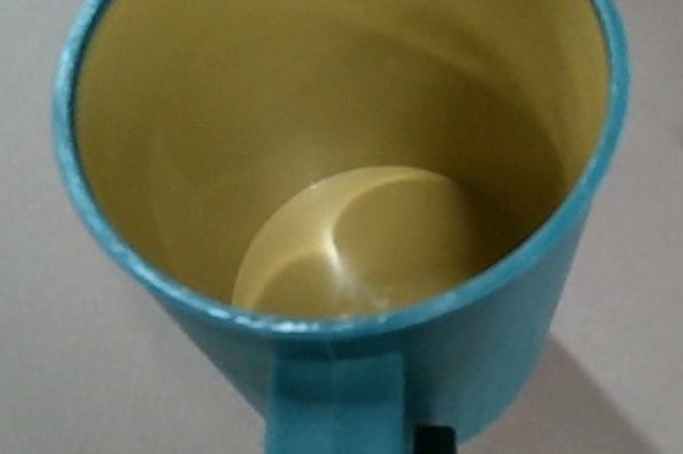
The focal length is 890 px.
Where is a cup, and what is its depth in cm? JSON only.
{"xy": [342, 88], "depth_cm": 17.3}
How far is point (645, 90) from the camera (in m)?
0.277
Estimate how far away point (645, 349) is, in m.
0.236
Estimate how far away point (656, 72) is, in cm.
28.0
